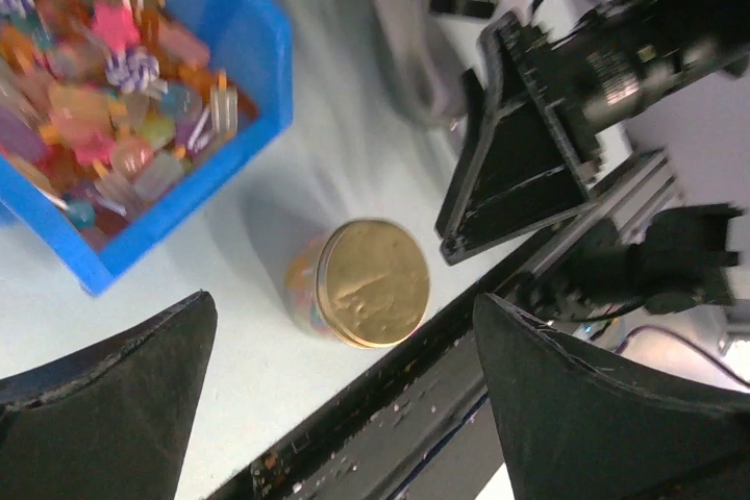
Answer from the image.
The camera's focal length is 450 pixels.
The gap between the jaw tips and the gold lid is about 13.7 centimetres.
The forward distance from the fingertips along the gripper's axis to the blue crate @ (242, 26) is 15.6 centimetres.
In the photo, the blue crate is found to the left of the gripper.
